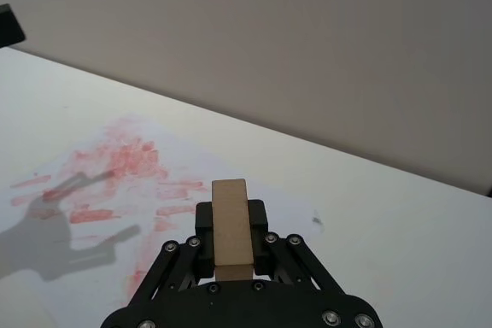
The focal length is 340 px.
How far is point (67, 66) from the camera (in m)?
0.555
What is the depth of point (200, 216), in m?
0.155
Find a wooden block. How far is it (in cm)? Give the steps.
Pixel: (234, 260)
Edges: (214, 230), (249, 229)
Apparent span = √((249 − 214)² + (230 − 229)²) = 35 px
Actual span ≈ 1.6 cm
Distance from the camera = focal length × actual span / apparent span = 340 × 1.6 / 35 = 15.5 cm
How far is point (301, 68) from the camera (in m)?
0.380
